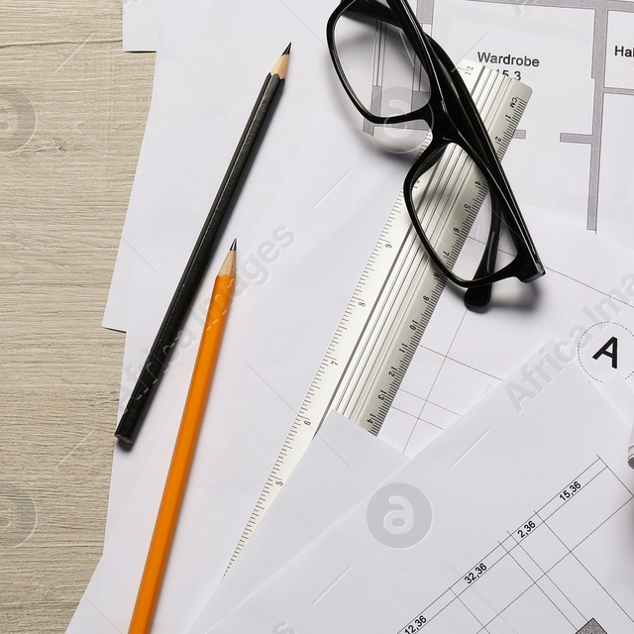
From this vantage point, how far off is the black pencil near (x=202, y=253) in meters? 0.504 meters
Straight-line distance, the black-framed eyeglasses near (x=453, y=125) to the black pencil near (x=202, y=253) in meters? 0.115 meters
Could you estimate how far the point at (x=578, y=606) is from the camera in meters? 0.483 meters
